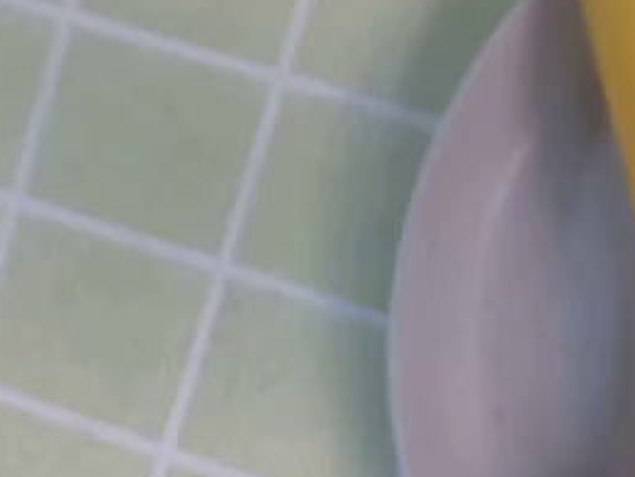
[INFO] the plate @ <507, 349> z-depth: 28.5 cm
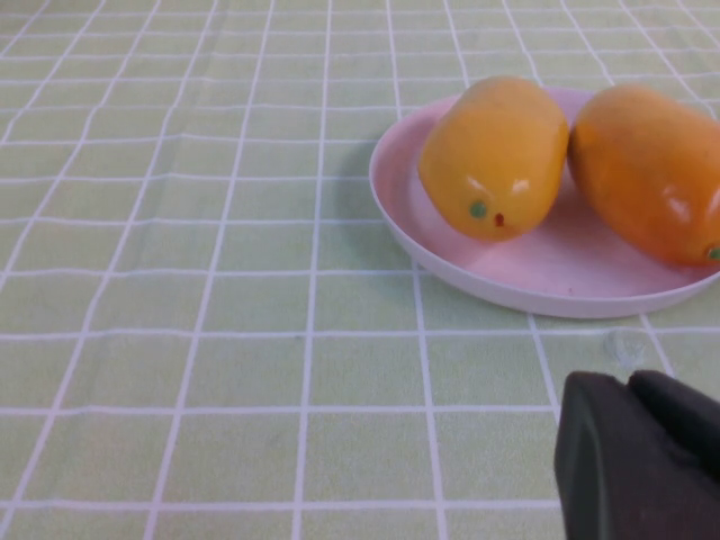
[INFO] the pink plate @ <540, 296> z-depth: 28.1 cm
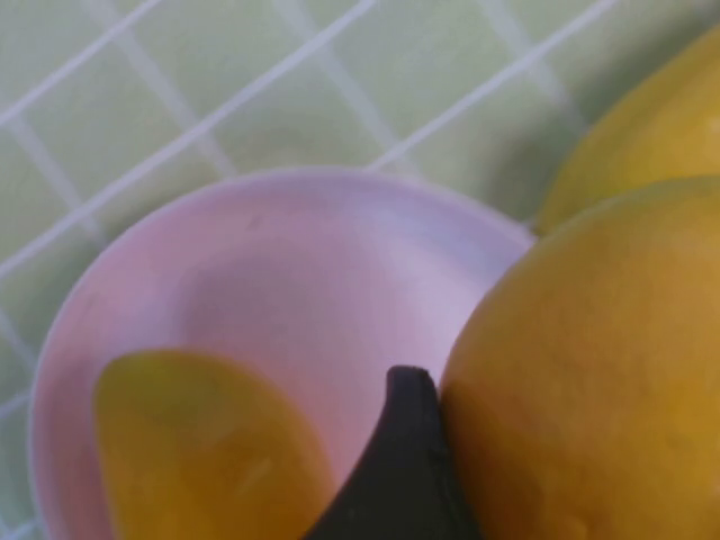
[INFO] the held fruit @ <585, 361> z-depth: 8.3 cm
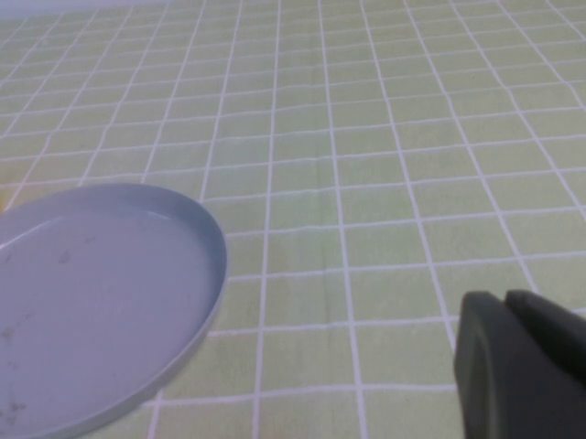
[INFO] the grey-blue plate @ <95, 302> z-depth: 33.4 cm
